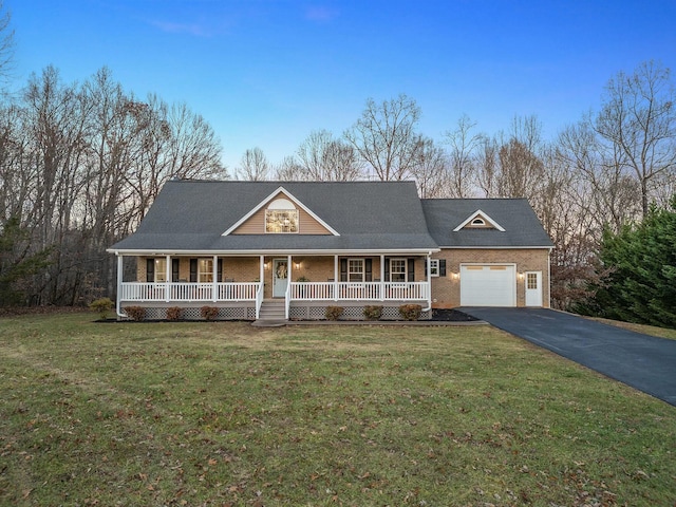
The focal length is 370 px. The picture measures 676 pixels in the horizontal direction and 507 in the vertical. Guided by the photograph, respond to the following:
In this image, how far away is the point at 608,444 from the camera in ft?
15.5

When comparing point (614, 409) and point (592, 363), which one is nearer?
point (614, 409)

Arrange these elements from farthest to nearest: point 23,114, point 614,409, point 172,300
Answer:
point 23,114
point 172,300
point 614,409

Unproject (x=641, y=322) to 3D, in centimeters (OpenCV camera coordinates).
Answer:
(1434, 327, 1753)

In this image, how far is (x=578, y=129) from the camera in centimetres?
2836

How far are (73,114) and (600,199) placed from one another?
1502 inches

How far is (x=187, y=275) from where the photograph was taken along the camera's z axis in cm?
1809

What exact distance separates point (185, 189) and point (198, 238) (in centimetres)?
505

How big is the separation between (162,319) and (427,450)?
14.7 m

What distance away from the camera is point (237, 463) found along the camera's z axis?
425 centimetres

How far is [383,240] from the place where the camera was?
58.0ft

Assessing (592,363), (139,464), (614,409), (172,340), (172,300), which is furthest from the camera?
(172,300)

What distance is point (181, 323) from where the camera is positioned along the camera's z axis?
1541 centimetres

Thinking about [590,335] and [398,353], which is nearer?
[398,353]

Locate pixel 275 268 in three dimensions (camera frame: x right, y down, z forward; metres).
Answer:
(-3.10, 0.75, 18.30)

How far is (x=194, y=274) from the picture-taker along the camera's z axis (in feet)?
59.5

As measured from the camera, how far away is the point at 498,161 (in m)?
31.9

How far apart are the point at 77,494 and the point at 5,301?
66.8ft

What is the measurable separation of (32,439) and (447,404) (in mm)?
5843

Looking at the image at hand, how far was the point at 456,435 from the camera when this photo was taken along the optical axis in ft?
16.2

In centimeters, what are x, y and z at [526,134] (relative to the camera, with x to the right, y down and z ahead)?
(1575, -992, 3102)

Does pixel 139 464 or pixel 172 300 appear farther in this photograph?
pixel 172 300

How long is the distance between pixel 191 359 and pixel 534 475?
7617mm
